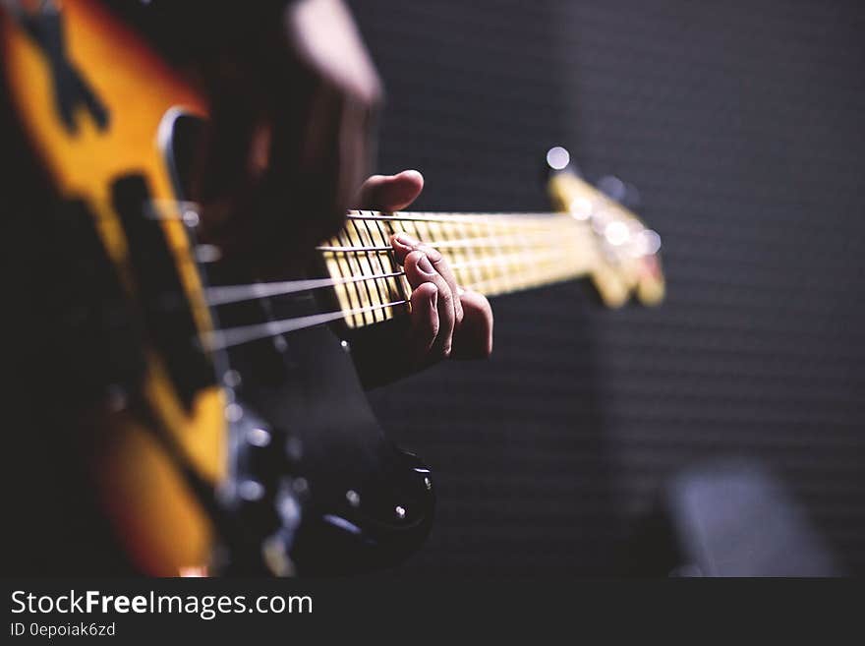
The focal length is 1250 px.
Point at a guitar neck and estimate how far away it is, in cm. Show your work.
Position in the image: (462, 248)
Edges: (326, 267), (596, 242)
Size in pixels = sqrt((596 - 326)^2 + (267 - 242)^2) = 271 px
Physical size ≈ 25.0 cm
Depth = focal length * physical size / size in pixels = 1250 * 25.0 / 271 = 115.3 cm
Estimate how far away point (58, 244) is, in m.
0.797
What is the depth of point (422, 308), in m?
0.991
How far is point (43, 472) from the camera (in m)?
0.800
